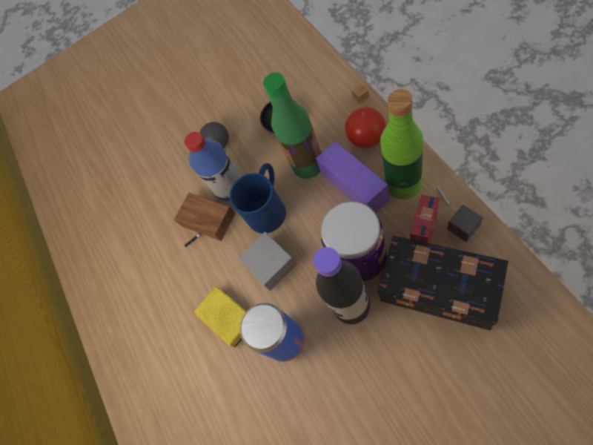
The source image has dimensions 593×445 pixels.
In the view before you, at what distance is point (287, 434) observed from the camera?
2.207 feet

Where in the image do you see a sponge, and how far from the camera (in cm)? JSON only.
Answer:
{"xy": [222, 315], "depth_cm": 73.9}

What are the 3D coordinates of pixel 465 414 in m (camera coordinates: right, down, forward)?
(0.231, 0.263, 0.631)

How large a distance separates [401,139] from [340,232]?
0.498 ft

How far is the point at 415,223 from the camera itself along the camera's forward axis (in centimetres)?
66.7

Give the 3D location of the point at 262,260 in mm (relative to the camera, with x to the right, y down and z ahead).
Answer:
(-56, 62, 747)

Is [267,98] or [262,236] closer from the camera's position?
[262,236]

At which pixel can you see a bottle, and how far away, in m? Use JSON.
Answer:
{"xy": [212, 165], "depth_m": 0.746}

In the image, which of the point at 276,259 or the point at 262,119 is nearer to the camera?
the point at 276,259

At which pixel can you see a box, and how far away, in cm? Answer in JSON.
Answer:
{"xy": [267, 261], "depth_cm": 74.4}

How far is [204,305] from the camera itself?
0.753 metres

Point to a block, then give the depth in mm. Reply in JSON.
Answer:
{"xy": [204, 216], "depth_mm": 812}

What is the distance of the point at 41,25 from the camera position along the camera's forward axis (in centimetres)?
239.1

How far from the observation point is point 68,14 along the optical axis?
237.4cm

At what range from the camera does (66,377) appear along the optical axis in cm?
75.1

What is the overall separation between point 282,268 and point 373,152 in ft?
0.881

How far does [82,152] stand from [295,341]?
0.641 m

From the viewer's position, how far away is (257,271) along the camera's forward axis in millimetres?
741

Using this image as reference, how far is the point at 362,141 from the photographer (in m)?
0.783

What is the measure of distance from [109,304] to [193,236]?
19.1 centimetres
